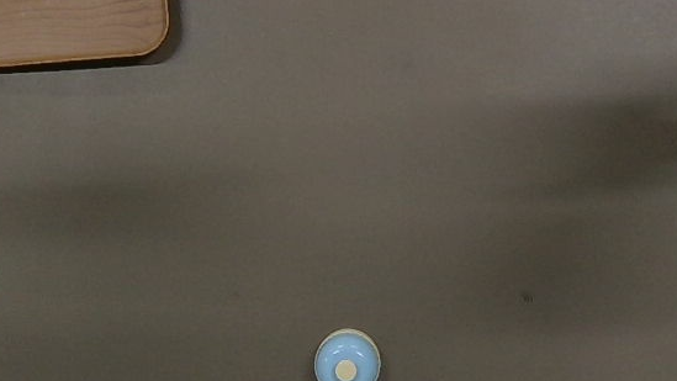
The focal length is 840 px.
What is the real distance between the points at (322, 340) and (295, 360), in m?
0.034
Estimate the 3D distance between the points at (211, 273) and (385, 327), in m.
0.182
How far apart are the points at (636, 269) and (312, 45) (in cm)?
39.8
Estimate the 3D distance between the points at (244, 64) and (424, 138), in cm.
19.8
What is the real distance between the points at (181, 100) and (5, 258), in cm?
23.4
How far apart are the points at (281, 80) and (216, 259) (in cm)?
19.1
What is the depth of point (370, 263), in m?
0.842
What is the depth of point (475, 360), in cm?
83.3
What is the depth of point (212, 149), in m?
0.846
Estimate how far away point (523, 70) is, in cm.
85.3
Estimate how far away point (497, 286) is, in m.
0.840
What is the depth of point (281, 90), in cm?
85.4
